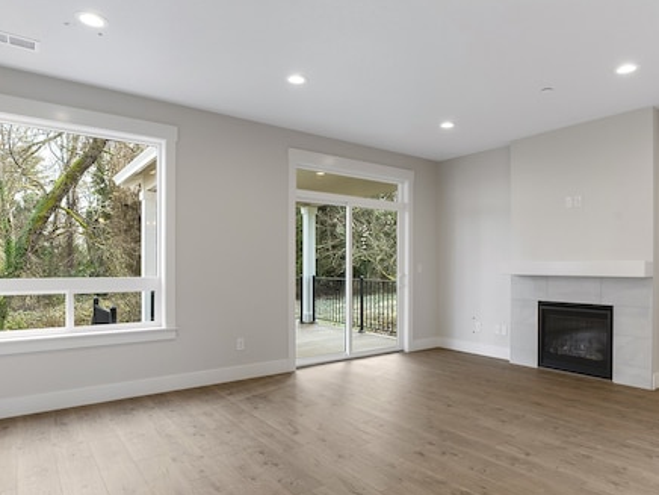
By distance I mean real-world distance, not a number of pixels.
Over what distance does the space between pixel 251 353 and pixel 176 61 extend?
115 inches

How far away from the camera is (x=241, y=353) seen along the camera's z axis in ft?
15.6

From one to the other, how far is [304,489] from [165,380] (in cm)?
245

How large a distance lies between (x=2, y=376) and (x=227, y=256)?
210 cm

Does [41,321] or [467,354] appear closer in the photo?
[41,321]

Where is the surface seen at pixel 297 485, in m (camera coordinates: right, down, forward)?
(-0.18, 1.35, 2.42)

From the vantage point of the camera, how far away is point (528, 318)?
523 centimetres

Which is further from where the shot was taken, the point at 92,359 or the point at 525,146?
the point at 525,146

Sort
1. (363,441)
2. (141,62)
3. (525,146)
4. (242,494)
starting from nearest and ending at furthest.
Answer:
(242,494)
(363,441)
(141,62)
(525,146)

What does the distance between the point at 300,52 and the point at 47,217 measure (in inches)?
106

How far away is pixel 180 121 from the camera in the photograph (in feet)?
14.9

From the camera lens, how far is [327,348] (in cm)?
570

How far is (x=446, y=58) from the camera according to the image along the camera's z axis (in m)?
3.35

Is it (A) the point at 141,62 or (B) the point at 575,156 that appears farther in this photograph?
(B) the point at 575,156

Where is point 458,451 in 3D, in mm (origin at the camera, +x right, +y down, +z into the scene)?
(864, 1361, 2766)

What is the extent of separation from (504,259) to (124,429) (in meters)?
4.68

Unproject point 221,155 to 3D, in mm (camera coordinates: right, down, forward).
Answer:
(-1129, -967, 4767)

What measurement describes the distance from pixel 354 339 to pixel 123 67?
4.10 metres

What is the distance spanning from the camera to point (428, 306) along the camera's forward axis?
6419 mm

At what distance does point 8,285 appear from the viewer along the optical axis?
3.81 m

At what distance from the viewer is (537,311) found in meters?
5.15

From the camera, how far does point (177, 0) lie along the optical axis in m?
2.78

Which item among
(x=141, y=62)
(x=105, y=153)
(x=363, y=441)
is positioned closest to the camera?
(x=363, y=441)
